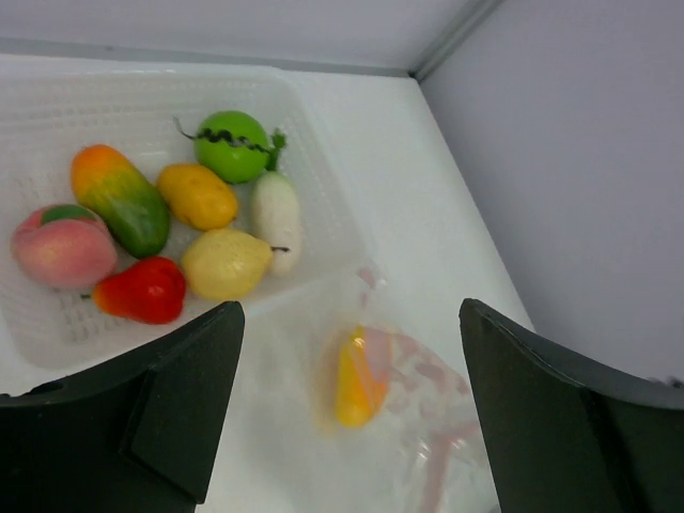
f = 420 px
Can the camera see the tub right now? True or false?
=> true
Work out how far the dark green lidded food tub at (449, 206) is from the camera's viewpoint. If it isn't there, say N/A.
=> N/A
